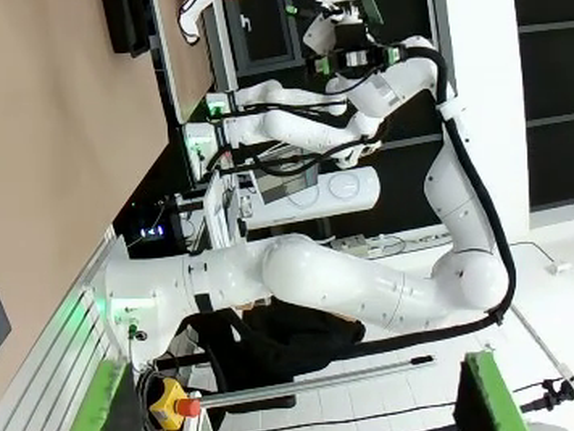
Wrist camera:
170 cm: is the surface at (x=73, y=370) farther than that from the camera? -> nope
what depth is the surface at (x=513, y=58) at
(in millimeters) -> 4557
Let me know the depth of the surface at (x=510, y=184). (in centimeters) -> 495.5
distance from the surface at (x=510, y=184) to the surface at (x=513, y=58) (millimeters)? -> 1123
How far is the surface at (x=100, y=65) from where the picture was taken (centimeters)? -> 74.1
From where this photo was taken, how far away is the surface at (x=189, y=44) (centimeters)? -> 234.6
